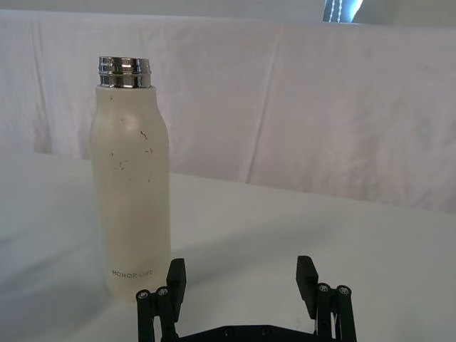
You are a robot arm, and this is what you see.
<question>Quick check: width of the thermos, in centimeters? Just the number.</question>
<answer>6.2</answer>
